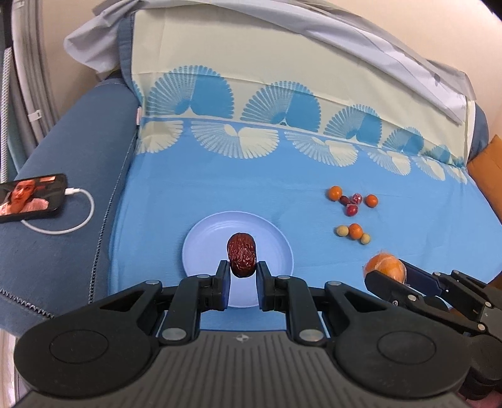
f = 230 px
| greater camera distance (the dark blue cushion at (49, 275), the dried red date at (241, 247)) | the dark blue cushion |
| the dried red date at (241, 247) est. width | 1.8cm |
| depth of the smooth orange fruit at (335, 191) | 57.4cm |
